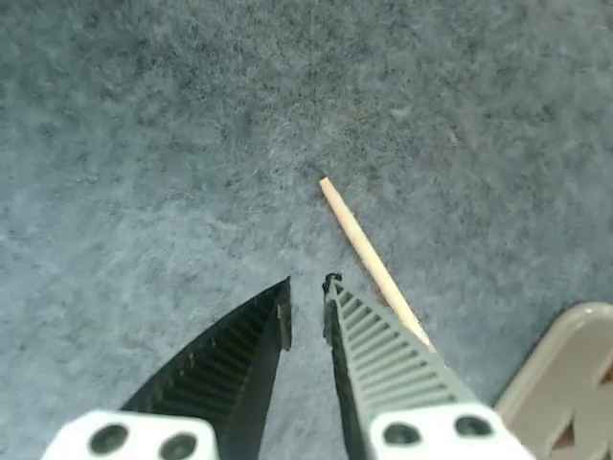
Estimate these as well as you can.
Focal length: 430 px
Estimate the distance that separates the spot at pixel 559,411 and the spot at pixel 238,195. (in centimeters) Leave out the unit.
13.3
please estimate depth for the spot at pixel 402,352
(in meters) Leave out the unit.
0.097
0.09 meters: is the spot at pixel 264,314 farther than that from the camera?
yes
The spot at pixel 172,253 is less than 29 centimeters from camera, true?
yes
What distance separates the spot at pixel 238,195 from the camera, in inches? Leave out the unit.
6.1
